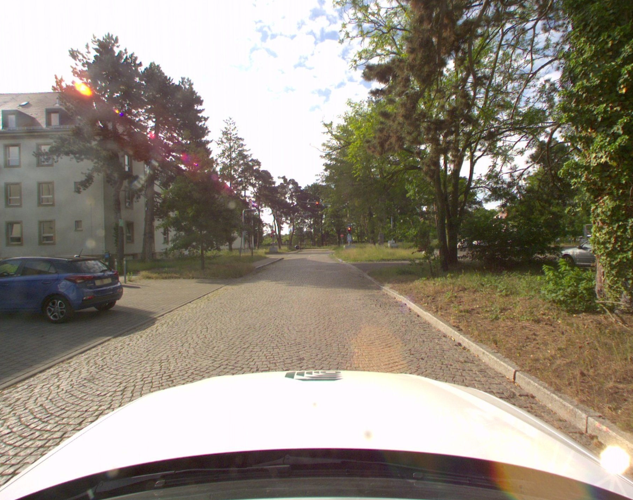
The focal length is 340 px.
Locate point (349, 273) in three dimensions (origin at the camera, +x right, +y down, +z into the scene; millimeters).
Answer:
(1670, 1170, 17348)

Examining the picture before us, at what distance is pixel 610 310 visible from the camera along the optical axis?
5.02 meters

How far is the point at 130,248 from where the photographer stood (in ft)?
111

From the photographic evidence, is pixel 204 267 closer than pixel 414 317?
No

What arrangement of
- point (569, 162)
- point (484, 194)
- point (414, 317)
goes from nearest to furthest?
1. point (569, 162)
2. point (414, 317)
3. point (484, 194)

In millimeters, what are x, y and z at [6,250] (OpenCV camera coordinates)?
(-27686, 22, 29795)

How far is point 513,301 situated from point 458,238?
8349 millimetres

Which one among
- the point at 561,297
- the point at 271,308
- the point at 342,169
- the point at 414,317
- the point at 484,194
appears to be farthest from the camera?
the point at 484,194

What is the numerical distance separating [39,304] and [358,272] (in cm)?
1353

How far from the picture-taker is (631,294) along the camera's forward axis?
15.9 ft

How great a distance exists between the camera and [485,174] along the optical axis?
15.5 meters

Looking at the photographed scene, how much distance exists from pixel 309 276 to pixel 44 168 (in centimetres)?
2868

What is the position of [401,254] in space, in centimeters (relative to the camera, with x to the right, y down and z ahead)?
(697, 32, 2825)

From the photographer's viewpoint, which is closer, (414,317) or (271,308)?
(414,317)

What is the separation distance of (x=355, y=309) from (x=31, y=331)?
6746 mm

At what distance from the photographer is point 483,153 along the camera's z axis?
9.21 metres

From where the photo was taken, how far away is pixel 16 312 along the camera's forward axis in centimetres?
755

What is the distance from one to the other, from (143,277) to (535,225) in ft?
57.4

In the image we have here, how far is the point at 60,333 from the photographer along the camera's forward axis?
6.63 metres

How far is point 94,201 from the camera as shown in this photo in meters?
29.7

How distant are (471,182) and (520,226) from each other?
385 cm

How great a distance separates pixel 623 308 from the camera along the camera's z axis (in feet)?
16.0

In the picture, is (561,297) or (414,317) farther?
(414,317)
